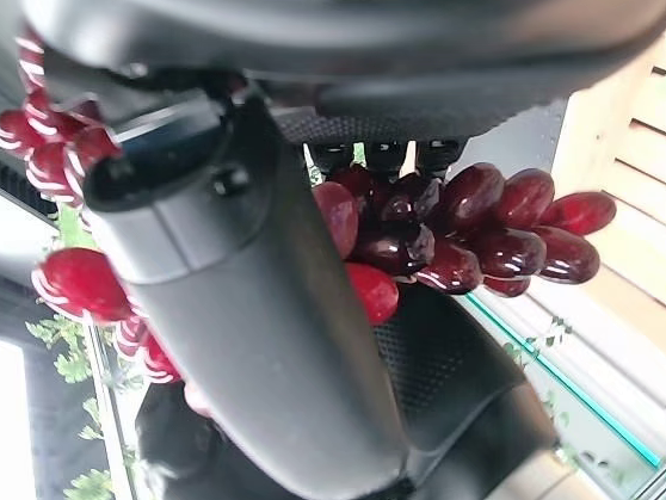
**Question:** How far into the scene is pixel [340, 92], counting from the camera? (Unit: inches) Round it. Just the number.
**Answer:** 2

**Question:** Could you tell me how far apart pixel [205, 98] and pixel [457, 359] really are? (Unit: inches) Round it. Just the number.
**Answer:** 4

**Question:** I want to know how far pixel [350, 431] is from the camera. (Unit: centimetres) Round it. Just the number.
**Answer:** 6

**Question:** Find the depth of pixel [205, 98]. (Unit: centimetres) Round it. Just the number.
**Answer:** 5

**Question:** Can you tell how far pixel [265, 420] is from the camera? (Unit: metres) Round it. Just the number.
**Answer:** 0.06

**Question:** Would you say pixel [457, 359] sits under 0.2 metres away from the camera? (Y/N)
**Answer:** Y

